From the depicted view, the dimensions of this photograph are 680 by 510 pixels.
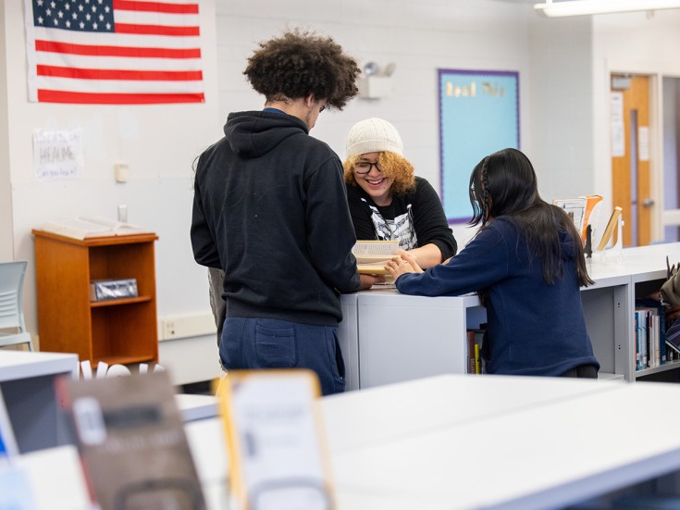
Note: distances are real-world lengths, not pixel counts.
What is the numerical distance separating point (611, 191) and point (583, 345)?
25.0 ft

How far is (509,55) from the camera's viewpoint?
1040 cm

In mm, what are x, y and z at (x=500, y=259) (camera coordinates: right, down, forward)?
(464, 13, 3287)

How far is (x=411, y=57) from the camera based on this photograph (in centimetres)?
928

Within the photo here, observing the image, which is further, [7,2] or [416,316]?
[7,2]

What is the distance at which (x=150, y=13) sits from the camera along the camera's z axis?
716 centimetres

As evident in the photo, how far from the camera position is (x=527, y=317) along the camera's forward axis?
3300mm

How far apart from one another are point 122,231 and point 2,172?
2.50 feet

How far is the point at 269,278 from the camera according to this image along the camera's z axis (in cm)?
310

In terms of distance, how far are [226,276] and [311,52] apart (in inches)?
26.3

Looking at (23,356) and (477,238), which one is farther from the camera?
(477,238)

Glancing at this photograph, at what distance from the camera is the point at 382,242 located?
3.72m

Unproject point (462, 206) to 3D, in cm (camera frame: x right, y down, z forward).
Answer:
(107, -42, 991)

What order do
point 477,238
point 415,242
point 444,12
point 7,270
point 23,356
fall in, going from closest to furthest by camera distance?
1. point 23,356
2. point 477,238
3. point 415,242
4. point 7,270
5. point 444,12

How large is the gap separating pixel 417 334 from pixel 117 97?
403cm

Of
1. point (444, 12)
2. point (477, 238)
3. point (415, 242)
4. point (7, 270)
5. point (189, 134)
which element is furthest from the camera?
point (444, 12)

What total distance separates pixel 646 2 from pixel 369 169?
4.20m

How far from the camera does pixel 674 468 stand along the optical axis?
159 centimetres

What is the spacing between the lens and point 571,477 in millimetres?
1428

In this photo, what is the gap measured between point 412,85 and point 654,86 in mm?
3226

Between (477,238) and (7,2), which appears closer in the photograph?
(477,238)

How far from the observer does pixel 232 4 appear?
786 centimetres

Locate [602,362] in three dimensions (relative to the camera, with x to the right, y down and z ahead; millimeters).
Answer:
(973, 398, 4189)
